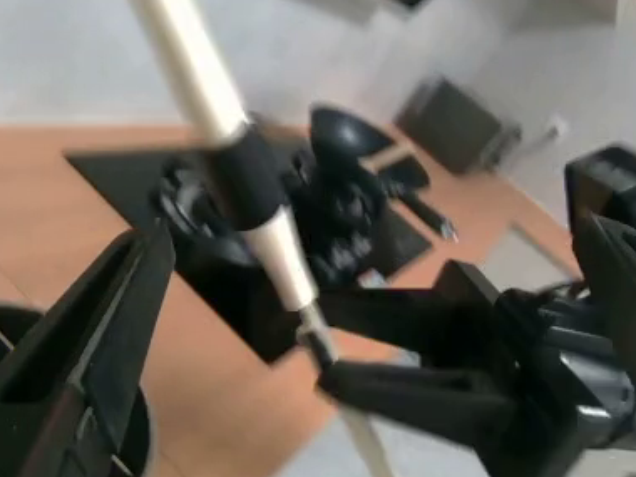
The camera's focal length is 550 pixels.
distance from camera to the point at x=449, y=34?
~1.6 m

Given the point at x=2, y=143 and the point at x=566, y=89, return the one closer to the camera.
the point at x=2, y=143

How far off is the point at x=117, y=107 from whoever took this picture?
~0.9 m

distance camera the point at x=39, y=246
~0.6 m

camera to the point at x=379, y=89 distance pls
~1.6 m

